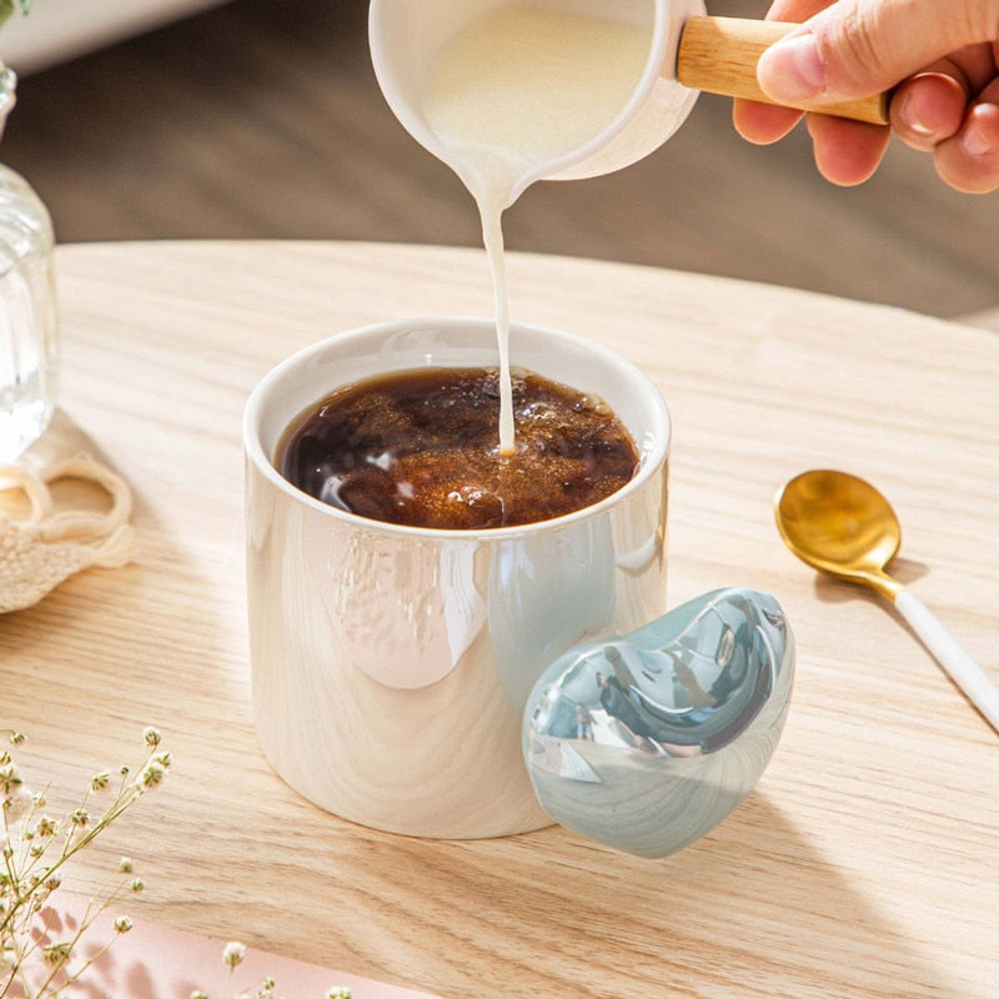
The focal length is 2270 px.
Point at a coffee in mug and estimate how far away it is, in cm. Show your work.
Pixel: (456, 450)
Opposite edges: (279, 447), (636, 452)
Size in pixels = √((636 − 279)² + (452 − 447)²) = 357 px
Physical size ≈ 7.2 cm
Distance from the camera = focal length × physical size ÷ size in pixels = 2270 × 7.2 ÷ 357 = 45.8 cm
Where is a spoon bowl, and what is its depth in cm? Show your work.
Pixel: (841, 527)
Opposite edges: (787, 483), (902, 587)
Size in pixels = √((902 − 787)² + (587 − 483)²) = 155 px
Physical size ≈ 3.6 cm
Distance from the camera = focal length × physical size ÷ size in pixels = 2270 × 3.6 ÷ 155 = 52.7 cm
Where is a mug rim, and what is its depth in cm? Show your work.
Pixel: (448, 532)
Opposite edges: (242, 423), (669, 431)
Size in pixels = √((669 − 242)² + (431 − 423)²) = 427 px
Physical size ≈ 8.4 cm
Distance from the camera = focal length × physical size ÷ size in pixels = 2270 × 8.4 ÷ 427 = 44.7 cm
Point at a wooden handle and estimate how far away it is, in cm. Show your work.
Pixel: (739, 58)
Opposite edges: (682, 38), (887, 115)
Size in pixels = √((887 − 682)² + (115 − 38)²) = 219 px
Physical size ≈ 4.5 cm
Distance from the camera = focal length × physical size ÷ size in pixels = 2270 × 4.5 ÷ 219 = 46.6 cm
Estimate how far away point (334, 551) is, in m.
0.423
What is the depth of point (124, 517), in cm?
52.7
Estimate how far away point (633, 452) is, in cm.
45.6
